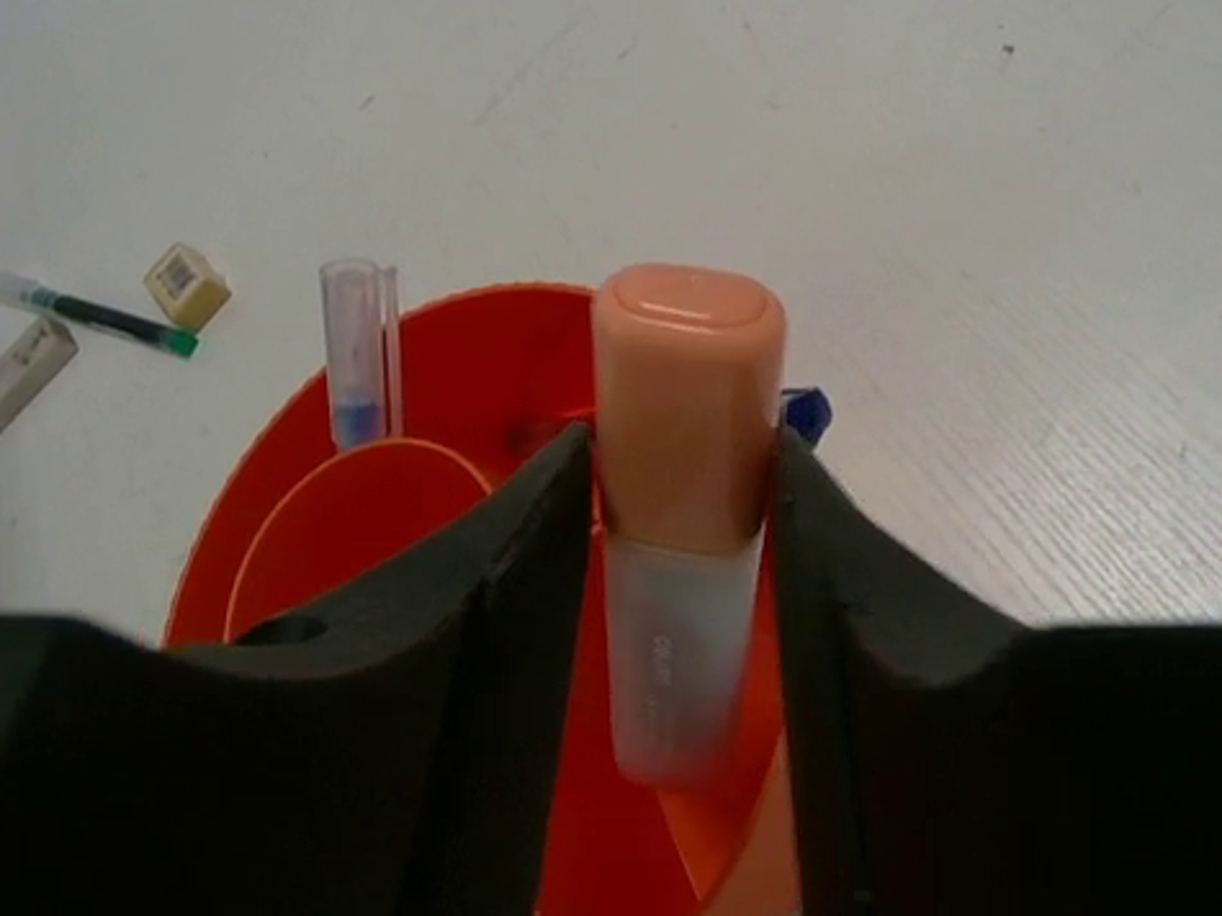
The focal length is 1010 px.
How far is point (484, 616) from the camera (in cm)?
8.3
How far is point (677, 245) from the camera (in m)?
0.333
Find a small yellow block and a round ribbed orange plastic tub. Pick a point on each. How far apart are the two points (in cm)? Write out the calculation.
Small yellow block: pixel (186, 284), depth ≈ 39.8 cm
Round ribbed orange plastic tub: pixel (518, 343), depth ≈ 24.2 cm
Offset across the image ≈ 16.5 cm
Depth offset = 39.8 - 24.2 = 15.6 cm
Straight-line distance = √(offset across the image² + depth offset²) = √(16.5² + 15.6²) = 22.7 cm
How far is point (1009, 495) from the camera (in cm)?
26.2
